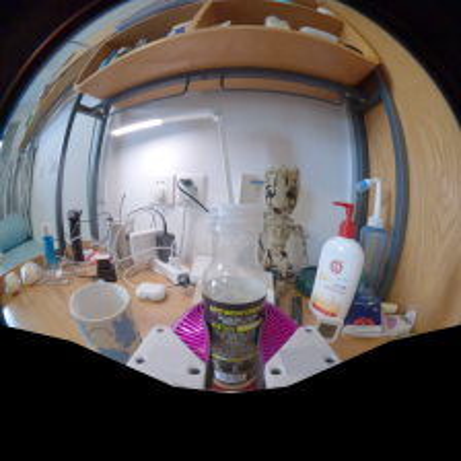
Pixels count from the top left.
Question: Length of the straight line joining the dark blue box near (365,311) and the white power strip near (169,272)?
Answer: 40.3 cm

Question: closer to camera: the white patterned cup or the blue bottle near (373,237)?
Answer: The white patterned cup

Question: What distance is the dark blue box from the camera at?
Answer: 21.5 cm

